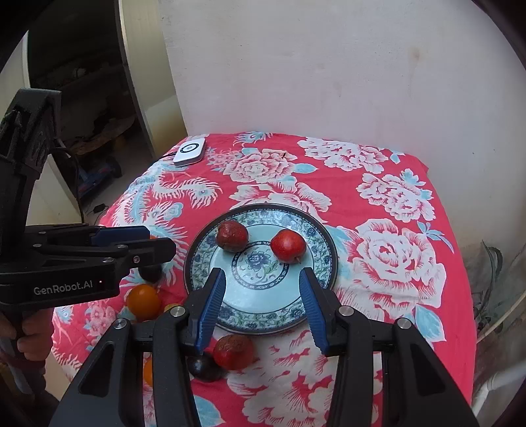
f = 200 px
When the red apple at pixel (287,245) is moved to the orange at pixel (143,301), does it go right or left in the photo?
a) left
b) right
a)
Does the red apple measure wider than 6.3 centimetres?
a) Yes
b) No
b)
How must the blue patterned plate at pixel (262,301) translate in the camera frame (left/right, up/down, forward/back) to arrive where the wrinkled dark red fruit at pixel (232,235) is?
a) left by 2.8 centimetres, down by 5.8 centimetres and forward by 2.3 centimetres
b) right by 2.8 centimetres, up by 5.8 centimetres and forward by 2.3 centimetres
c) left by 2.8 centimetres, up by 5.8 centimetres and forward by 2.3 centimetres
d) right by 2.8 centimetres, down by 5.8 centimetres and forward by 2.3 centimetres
c)
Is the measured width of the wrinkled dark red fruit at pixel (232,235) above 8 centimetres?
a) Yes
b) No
b)
